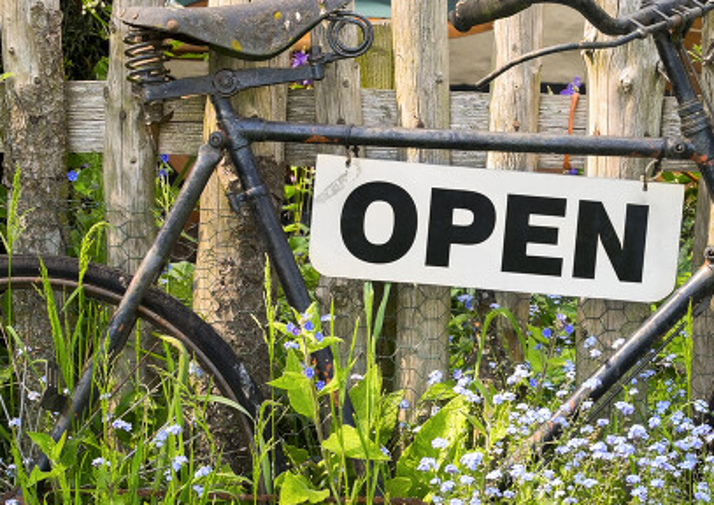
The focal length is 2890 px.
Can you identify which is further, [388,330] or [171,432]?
[388,330]

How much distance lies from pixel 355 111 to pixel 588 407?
888 mm

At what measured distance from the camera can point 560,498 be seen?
5.56 m

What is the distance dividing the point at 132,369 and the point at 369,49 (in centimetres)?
89

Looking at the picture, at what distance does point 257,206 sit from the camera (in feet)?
19.2

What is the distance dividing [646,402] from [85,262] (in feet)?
4.90

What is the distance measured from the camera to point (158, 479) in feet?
18.4

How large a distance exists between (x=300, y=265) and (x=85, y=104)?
2.31ft

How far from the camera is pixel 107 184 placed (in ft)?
20.8

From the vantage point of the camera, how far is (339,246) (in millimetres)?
6137

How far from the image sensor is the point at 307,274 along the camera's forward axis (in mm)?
6670

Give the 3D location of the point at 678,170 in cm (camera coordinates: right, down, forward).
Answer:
(69, -18, 623)

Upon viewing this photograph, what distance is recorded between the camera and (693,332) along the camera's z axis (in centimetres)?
651

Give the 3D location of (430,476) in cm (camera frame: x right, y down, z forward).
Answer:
(15, 46, 589)

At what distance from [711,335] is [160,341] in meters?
1.24

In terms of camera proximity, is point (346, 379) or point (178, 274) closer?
point (346, 379)

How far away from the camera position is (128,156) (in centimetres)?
632

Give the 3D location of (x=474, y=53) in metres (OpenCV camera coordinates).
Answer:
(0.54, -0.91, 13.22)

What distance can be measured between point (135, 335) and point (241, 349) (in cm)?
32

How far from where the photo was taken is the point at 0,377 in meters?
6.37
